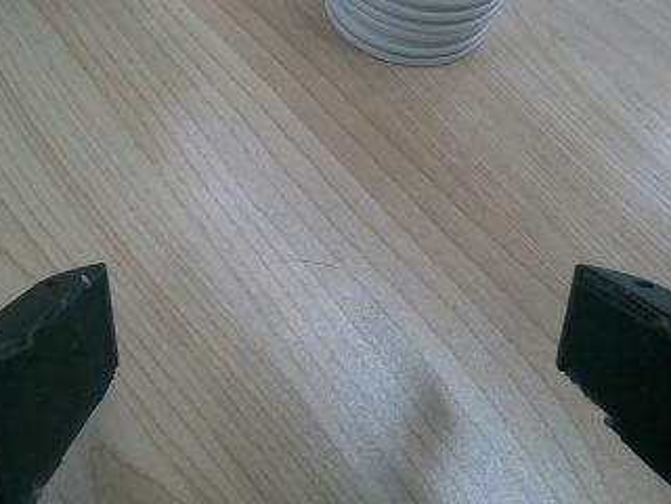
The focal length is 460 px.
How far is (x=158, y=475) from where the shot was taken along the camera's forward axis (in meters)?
0.112

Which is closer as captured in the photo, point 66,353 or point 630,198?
point 66,353

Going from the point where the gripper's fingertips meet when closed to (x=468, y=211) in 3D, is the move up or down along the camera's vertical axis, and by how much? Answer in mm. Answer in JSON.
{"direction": "up", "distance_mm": 23}

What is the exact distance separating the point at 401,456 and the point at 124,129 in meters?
0.140

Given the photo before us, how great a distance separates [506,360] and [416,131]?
88 millimetres

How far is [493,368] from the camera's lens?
0.455ft

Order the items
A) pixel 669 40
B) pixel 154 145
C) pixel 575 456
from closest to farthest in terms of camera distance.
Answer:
pixel 575 456 < pixel 154 145 < pixel 669 40

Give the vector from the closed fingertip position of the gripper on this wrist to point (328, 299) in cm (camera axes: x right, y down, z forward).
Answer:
(-0.1, 0.6, 2.8)

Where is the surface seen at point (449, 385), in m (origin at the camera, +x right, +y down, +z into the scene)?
(0.033, 0.038, 0.135)

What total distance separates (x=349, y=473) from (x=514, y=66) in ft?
0.567

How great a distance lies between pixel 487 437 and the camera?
0.129m

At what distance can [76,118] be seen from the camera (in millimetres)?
156

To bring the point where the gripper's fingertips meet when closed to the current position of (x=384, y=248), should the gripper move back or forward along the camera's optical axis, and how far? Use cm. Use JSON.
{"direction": "forward", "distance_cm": 3.8}

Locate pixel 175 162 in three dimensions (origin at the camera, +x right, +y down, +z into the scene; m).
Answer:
(-0.056, -0.031, 0.154)

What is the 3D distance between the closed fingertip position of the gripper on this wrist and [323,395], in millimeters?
35

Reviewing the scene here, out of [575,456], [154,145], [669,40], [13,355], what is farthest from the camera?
[669,40]

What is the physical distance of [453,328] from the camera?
0.142 metres

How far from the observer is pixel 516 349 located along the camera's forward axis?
0.142 m

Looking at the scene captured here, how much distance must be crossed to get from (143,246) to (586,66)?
0.642 ft

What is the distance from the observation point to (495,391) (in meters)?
0.136

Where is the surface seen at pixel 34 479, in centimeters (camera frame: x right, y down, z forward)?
(-4.3, 3.2, 6.0)

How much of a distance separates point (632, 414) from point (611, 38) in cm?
19.6

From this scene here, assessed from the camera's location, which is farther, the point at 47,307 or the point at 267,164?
the point at 267,164

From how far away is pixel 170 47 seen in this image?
0.177m

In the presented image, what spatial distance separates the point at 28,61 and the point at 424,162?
0.511ft

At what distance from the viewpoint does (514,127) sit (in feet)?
0.600
